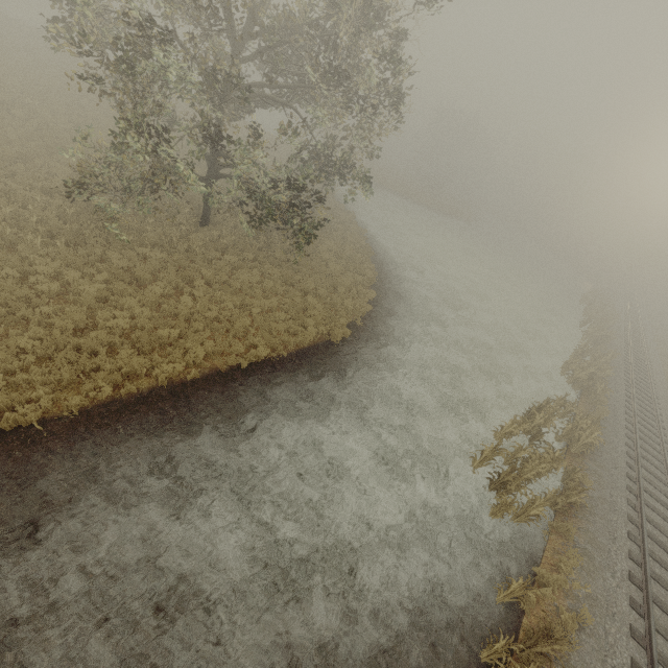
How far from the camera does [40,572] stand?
6.30m

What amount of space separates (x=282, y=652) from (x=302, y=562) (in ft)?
5.52

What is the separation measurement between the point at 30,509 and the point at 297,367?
816 cm

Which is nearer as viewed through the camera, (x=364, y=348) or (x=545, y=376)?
(x=364, y=348)

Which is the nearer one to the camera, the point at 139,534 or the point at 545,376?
the point at 139,534

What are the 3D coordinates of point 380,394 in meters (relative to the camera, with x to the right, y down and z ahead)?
(1.94, 2.51, 13.95)

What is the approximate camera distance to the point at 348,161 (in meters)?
17.4

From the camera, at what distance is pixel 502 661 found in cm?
740

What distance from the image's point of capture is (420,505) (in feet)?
35.2

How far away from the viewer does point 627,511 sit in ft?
43.5

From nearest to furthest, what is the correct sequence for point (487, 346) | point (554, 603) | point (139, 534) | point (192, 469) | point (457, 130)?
point (139, 534), point (192, 469), point (554, 603), point (487, 346), point (457, 130)

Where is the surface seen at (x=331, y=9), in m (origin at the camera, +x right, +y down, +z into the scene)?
(-0.09, -11.48, 11.84)

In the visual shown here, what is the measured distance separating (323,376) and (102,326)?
300 inches

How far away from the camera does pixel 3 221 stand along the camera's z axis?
1205 centimetres

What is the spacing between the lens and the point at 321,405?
1218 cm

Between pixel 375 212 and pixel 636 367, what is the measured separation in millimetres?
27143

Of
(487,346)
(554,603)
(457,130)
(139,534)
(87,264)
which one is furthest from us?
(457,130)

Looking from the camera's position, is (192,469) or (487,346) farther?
(487,346)

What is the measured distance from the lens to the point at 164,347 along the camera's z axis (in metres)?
11.2

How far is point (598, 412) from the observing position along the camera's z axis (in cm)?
1855
